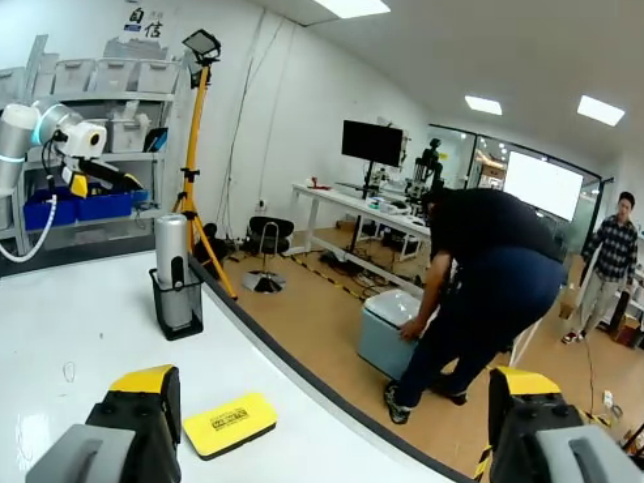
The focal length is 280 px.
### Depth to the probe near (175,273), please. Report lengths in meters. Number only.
0.38

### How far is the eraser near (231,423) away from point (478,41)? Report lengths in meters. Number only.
3.36

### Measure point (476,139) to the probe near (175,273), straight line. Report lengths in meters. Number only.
5.92

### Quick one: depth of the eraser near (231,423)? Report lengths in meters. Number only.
0.25

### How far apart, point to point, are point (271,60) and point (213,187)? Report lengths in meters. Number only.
1.50

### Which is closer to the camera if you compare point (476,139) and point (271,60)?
point (271,60)

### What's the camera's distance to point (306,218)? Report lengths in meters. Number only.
3.57

